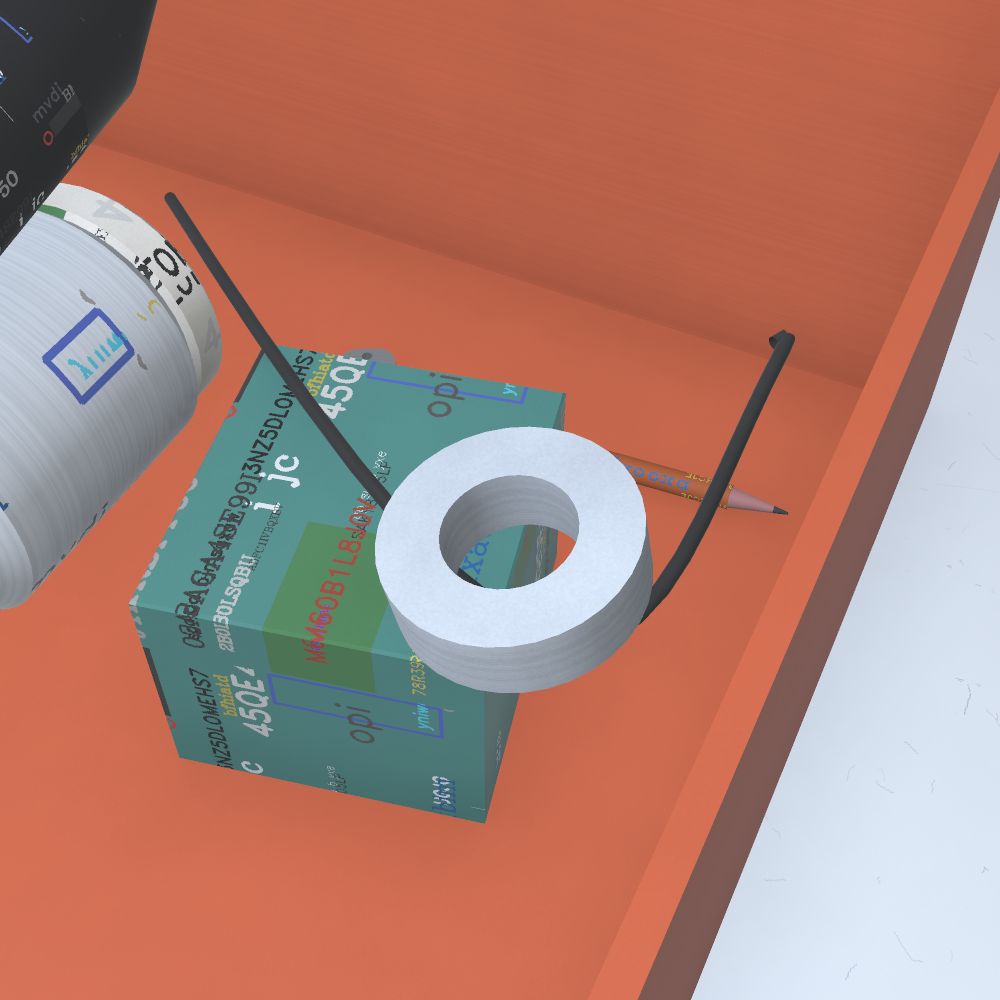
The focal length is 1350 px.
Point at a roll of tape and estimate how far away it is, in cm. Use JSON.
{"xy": [542, 613], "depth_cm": 28.8}
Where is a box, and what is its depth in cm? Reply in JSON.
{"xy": [307, 599], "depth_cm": 34.5}
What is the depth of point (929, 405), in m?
0.506
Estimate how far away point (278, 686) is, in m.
0.358
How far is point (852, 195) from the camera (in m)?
0.453
